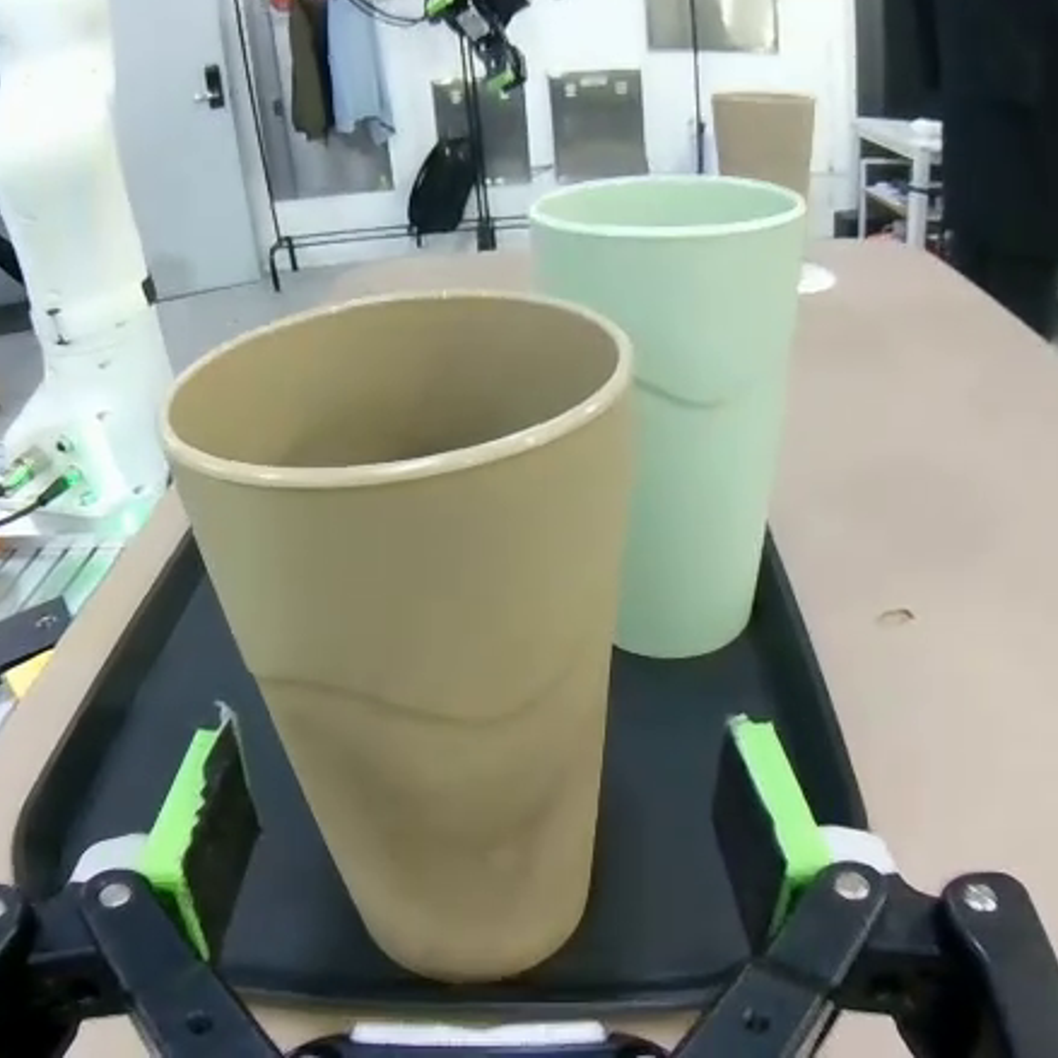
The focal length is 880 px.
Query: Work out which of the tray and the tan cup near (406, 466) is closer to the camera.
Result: the tan cup
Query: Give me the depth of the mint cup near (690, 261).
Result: 223 mm
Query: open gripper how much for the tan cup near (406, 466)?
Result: 69 mm
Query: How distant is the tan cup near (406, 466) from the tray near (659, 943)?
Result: 162 mm
